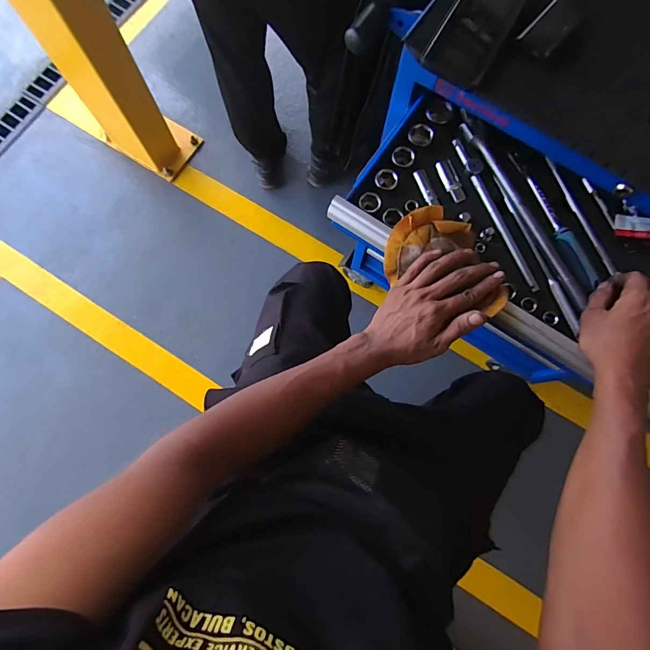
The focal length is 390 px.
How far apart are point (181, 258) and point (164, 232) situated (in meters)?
0.14

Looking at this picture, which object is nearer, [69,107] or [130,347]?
[130,347]

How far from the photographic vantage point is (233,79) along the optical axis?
45.09 inches

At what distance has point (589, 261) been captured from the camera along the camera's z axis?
0.53m

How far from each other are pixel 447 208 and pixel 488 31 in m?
0.22

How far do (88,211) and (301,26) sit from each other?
3.583 feet

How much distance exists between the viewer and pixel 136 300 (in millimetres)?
1470

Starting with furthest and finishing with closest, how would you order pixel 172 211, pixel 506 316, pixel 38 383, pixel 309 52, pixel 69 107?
pixel 69 107 → pixel 172 211 → pixel 38 383 → pixel 309 52 → pixel 506 316

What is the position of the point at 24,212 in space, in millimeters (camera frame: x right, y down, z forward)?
(-1212, -454, 1572)

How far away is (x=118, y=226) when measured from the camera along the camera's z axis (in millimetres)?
1535

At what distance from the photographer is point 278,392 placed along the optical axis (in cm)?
43.0

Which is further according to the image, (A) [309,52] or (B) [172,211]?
(B) [172,211]

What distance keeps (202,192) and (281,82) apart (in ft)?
2.09

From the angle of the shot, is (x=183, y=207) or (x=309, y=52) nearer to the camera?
(x=309, y=52)

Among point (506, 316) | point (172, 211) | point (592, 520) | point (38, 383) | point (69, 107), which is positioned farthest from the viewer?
point (69, 107)

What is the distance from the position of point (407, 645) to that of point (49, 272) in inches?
67.64

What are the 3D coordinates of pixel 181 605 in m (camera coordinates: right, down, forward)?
(-0.083, 0.162, 0.225)

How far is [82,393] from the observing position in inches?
54.54

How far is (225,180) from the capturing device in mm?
1613

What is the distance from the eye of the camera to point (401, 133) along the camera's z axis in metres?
0.56

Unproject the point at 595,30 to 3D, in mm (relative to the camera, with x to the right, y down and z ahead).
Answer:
(348, -378, 501)

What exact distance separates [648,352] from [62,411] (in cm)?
160.8

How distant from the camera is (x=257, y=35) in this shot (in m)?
1.06
